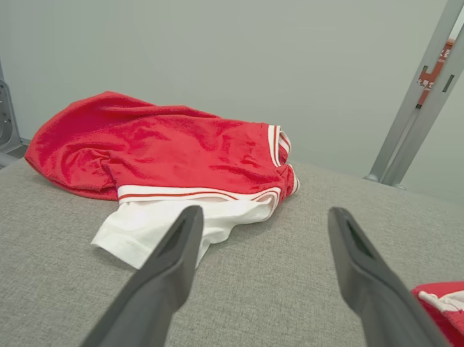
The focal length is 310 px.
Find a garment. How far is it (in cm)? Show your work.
Position in the image: (163, 158)
Edges: (27, 161), (274, 209)
Span in the image = sqrt((274 - 27)^2 + (209 - 161)^2) = 252 px
Actual span: about 24.4 cm
Depth = focal length * actual span / span in the image = 310 * 24.4 / 252 = 30.0 cm
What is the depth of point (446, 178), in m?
0.721
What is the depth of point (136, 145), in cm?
34.8
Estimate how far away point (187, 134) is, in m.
0.376
